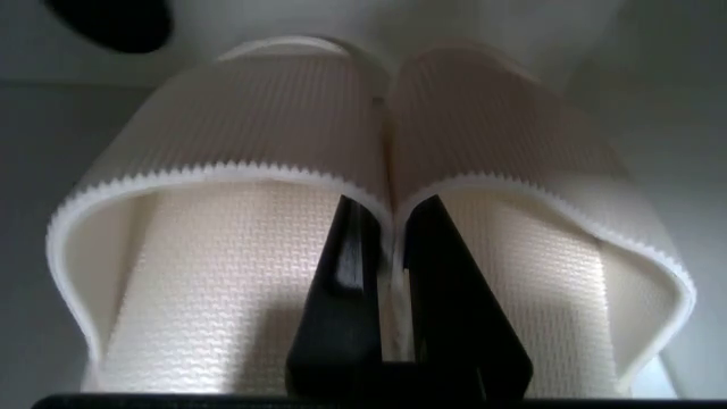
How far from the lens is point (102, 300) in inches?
4.54
